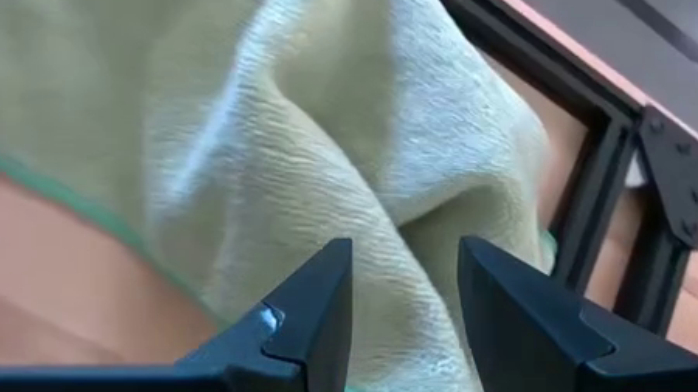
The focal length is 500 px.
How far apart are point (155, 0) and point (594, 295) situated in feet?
0.813

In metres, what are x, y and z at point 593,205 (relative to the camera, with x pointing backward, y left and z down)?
(-0.265, -0.131, 0.005)

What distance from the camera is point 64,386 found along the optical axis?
3.4 cm

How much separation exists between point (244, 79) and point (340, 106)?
33 millimetres

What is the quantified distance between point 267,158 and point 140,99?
87mm

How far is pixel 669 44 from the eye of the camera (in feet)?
5.161

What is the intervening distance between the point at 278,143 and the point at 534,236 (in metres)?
0.095

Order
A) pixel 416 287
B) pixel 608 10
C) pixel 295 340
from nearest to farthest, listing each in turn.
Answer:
pixel 295 340 < pixel 416 287 < pixel 608 10

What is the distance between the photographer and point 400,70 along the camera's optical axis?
17.7 centimetres

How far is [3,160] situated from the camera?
0.666ft

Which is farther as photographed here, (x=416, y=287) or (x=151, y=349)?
(x=151, y=349)

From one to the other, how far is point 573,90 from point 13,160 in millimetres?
269

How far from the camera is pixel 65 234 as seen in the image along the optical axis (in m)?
0.206

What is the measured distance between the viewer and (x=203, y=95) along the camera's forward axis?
7.45 inches

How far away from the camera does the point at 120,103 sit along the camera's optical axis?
0.217 meters

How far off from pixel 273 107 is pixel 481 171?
2.75 inches

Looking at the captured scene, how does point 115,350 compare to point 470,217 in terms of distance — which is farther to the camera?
point 115,350

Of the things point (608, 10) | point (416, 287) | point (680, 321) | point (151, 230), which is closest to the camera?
point (416, 287)

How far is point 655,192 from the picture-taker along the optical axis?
272 mm

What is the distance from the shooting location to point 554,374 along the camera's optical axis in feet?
0.214

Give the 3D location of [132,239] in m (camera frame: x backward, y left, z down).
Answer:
(-0.213, 0.089, 0.018)

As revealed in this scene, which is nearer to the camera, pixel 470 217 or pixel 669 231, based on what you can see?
pixel 470 217

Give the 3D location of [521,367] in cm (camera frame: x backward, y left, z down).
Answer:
(-7.5, -2.6, 2.6)
